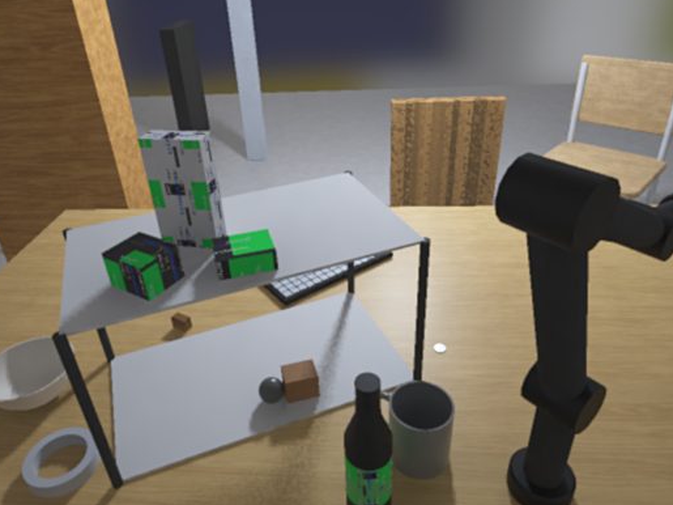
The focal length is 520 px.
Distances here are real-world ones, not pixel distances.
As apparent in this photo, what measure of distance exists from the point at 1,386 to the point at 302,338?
20.88 inches

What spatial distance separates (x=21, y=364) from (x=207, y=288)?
50.1 centimetres

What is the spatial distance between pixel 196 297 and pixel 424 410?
0.38 metres

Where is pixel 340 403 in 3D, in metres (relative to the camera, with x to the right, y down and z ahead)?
(0.006, 0.247, 0.857)

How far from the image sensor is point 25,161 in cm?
194.0

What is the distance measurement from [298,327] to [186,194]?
0.41 m

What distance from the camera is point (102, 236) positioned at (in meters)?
0.80

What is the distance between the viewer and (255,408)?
33.56 inches

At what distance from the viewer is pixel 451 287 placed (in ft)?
3.69

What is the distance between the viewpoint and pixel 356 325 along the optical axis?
1022mm

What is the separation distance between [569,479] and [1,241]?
2.27m

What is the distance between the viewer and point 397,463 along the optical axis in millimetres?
749

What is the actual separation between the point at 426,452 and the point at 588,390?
230mm

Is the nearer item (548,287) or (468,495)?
(548,287)

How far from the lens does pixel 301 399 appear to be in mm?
862

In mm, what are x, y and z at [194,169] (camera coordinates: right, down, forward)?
(-192, -112, 688)

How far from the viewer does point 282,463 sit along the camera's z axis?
771mm

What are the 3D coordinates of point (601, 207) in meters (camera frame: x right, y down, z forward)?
(0.202, -0.034, 0.401)

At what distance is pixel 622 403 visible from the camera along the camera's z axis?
847 mm
